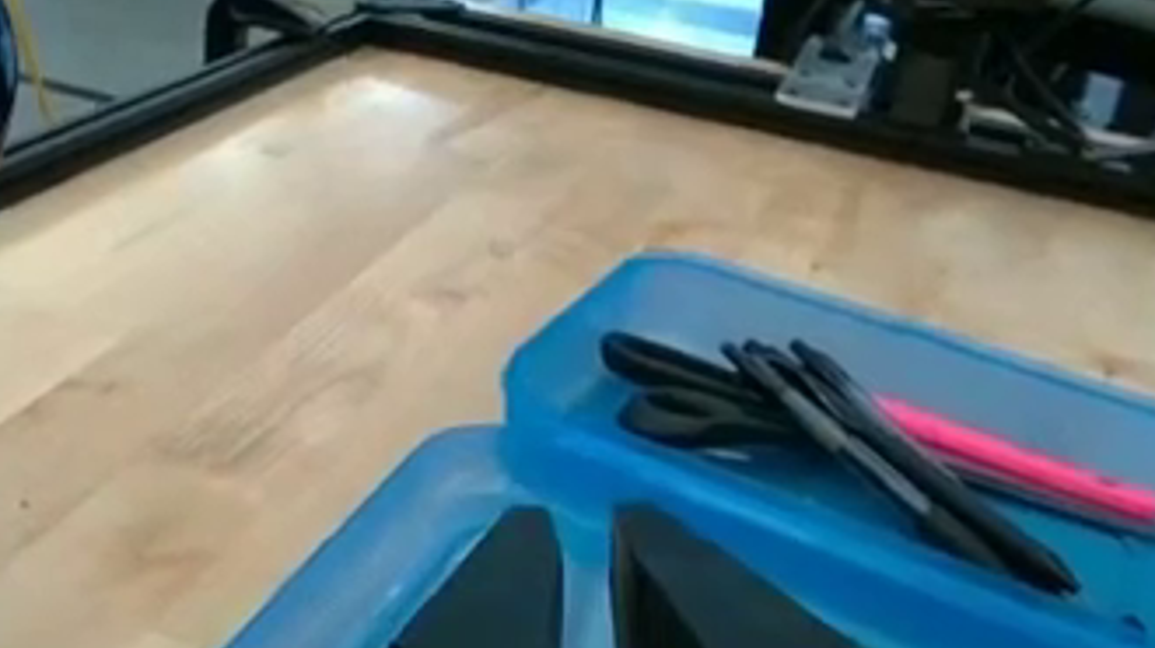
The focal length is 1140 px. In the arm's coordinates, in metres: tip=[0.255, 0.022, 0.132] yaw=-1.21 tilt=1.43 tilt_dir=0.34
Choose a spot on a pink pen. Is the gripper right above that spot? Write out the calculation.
Pink pen: at (1020, 460)
Where the gripper would land: below the image
Error right in the image: about 0.195 m
Error up in the image: about 0.232 m
Image right, in the arm's axes = (cos(yaw), sin(yaw)) = (cos(-1.21), sin(-1.21)) = (0.353, -0.936)
Image up, in the arm's axes = (-sin(yaw), cos(yaw)) = (0.936, 0.353)
Move = error right * image right + error up * image up = 0.195 * (0.353, -0.936) + 0.232 * (0.936, 0.353) = (0.286, -0.101) m
Goal = tip + move = (0.255, 0.022) + (0.286, -0.101) = (0.541, -0.079) m
Distance to move = sqrt(0.286^2 + (-0.101)^2) = 0.303 m
Lined up (within 0.02 m)? 0.303 >= 0.02, so no
